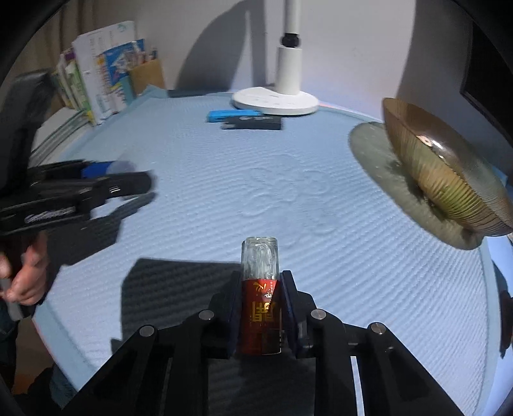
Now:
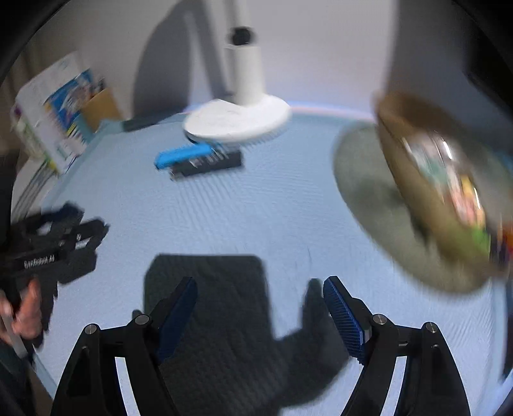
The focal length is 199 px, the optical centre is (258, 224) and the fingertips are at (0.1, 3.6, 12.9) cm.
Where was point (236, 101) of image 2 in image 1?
[276, 89]
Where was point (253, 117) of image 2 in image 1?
[290, 101]
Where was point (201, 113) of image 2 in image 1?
[246, 92]
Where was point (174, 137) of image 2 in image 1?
[221, 105]
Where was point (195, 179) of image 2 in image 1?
[243, 131]
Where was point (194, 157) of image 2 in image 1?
[245, 116]
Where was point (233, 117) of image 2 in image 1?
[274, 99]
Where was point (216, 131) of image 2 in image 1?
[260, 104]
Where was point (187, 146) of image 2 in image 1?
[236, 110]
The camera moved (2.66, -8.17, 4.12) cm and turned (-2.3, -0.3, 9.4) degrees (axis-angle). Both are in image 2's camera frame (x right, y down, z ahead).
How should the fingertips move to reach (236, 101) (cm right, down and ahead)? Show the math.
In image 1: (276, 89)
Lens distortion: too large to triangulate
Estimated depth ≈ 26.0 cm
Right of the camera ≈ -3.3 cm
Down from the camera ≈ -18.9 cm
Offset = (right, down, depth) - fingertips = (-3.3, -18.9, 26.0) - (0.1, 3.6, 12.9) = (-3.4, -22.5, 13.1) cm
Between the fingers? no
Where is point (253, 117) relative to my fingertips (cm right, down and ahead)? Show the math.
In image 1: (290, 101)
Lens distortion: too large to triangulate
Estimated depth ≈ 23.3 cm
Right of the camera ≈ -0.6 cm
Down from the camera ≈ -14.1 cm
Offset = (right, down, depth) - fingertips = (-0.6, -14.1, 23.3) - (0.1, 3.6, 12.9) = (-0.7, -17.7, 10.4) cm
Between the fingers? no
